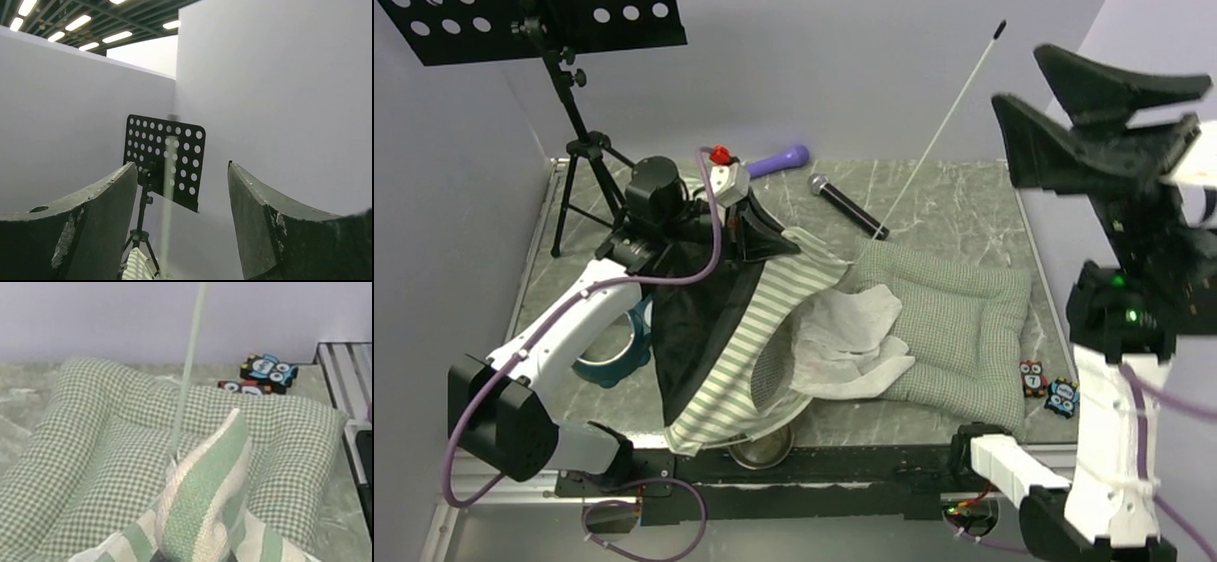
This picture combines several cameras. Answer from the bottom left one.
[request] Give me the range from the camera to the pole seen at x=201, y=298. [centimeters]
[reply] 72.9 centimeters
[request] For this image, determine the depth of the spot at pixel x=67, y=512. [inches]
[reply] 20.7 inches
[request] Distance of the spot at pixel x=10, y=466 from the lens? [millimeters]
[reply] 570 millimeters
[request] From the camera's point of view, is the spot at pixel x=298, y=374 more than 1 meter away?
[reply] no
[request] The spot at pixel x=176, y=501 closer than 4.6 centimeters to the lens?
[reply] no
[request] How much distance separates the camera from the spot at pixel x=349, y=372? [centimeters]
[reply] 75.8 centimeters
